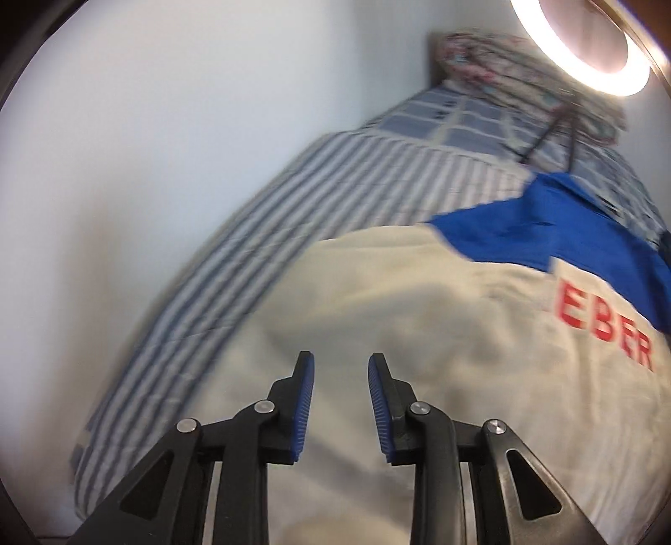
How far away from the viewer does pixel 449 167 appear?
0.30 metres

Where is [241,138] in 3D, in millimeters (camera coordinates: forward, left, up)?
(254, 114, 182)

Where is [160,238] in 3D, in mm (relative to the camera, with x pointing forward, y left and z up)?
(222, 186, 56)

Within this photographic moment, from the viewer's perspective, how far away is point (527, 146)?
0.39 m

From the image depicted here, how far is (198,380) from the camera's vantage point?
0.592ft

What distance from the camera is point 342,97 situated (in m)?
0.37

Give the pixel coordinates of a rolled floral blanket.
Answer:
[524,55]

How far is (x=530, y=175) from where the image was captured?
1.023 feet

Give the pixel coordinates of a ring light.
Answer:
(587, 42)

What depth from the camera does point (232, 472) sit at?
4.7cm

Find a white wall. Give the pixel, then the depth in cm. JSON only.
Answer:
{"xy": [147, 147], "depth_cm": 16.2}

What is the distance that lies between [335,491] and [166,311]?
0.737ft

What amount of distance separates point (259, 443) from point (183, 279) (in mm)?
240

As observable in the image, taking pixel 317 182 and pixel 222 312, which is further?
pixel 317 182

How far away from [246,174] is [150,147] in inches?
5.46

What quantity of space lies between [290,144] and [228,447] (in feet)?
1.23

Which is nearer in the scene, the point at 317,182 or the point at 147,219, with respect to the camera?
the point at 147,219

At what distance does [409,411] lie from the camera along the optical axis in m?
0.07

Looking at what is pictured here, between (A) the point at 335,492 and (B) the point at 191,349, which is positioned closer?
(A) the point at 335,492

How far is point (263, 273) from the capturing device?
231mm

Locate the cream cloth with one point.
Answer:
(420,327)
